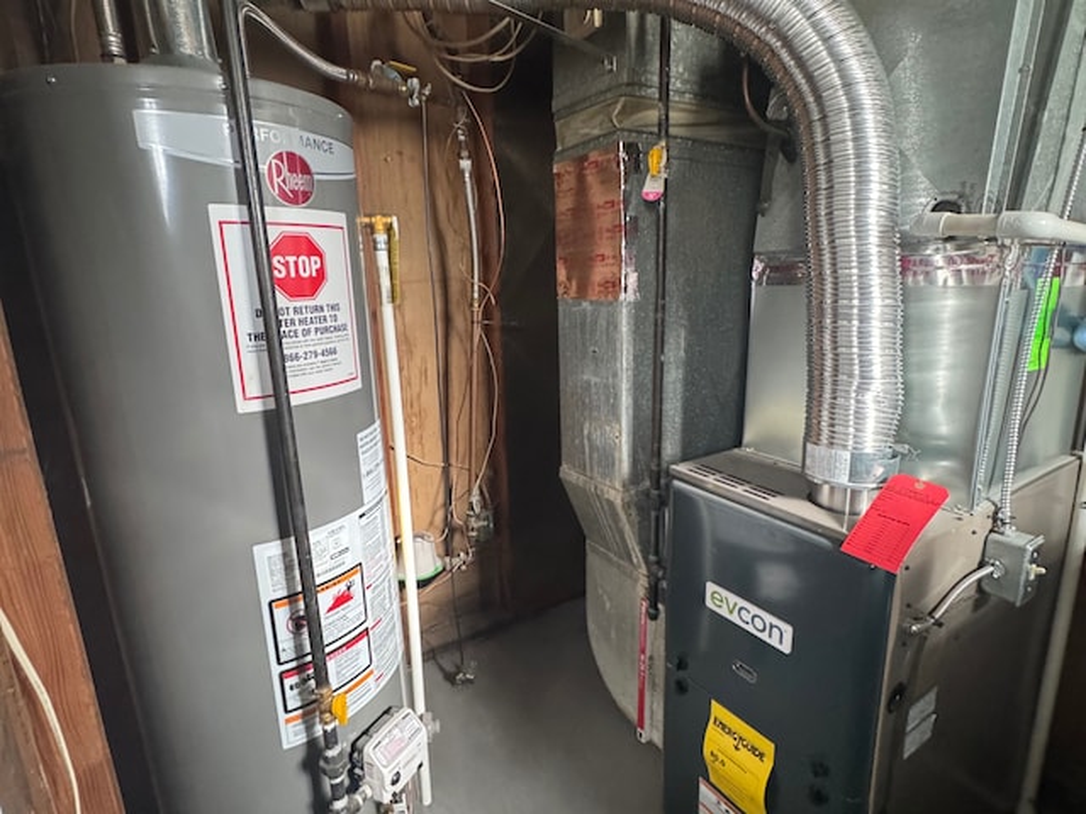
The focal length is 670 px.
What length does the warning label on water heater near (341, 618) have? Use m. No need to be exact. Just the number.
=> 0.4
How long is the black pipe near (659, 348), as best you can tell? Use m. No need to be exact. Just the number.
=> 1.2
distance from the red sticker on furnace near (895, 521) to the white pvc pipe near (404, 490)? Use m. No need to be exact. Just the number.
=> 0.8
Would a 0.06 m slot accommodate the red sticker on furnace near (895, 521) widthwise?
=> No
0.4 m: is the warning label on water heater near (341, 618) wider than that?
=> No
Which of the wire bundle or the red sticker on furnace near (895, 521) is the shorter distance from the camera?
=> red sticker on furnace
